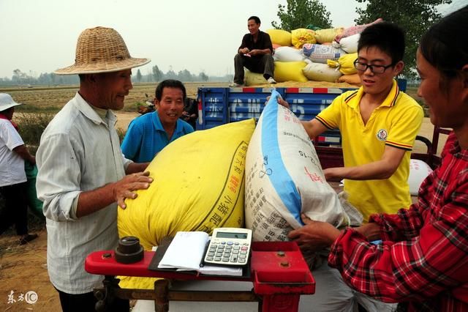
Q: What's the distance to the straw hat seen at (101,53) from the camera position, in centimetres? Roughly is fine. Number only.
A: 178
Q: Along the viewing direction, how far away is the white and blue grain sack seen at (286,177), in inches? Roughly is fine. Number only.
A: 61
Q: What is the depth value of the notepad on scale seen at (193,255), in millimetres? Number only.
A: 1258
